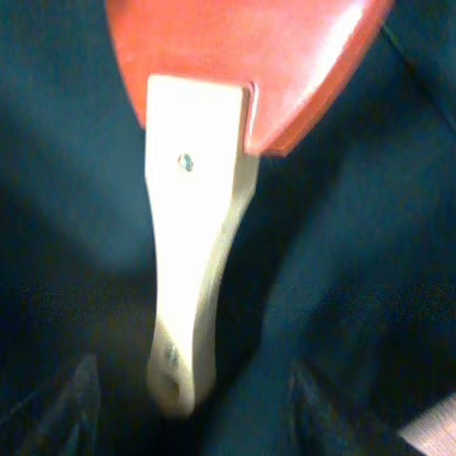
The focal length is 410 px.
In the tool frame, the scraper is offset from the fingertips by 13 millimetres right, 65 millimetres up and 48 millimetres forward.
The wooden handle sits 58 millimetres from the gripper's fingertips.
